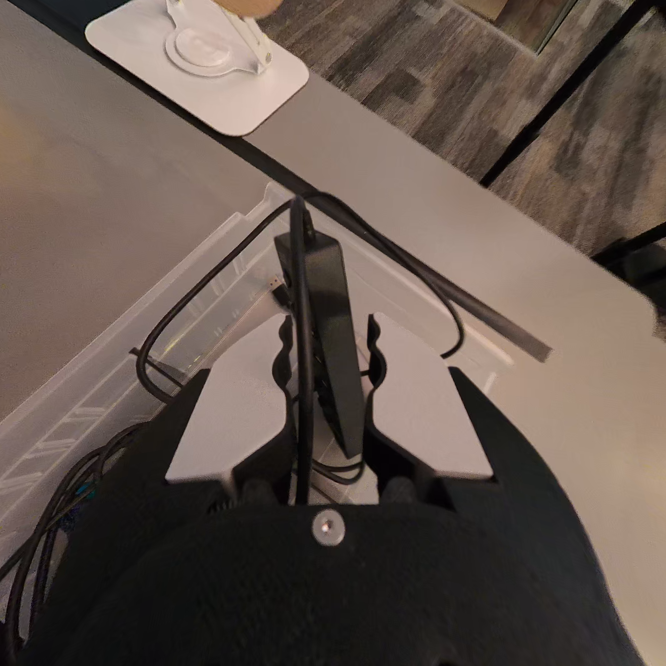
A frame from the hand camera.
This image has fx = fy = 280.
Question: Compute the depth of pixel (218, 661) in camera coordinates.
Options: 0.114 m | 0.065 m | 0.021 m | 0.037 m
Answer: 0.037 m

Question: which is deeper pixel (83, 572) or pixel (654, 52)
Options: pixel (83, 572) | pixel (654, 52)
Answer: pixel (654, 52)

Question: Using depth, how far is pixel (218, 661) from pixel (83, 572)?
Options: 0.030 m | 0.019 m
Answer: 0.030 m

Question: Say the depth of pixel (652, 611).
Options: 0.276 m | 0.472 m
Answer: 0.276 m

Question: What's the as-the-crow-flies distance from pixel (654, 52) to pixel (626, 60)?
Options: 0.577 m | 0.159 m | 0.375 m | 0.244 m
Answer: 0.375 m

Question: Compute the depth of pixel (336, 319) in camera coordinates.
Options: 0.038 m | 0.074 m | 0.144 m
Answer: 0.144 m

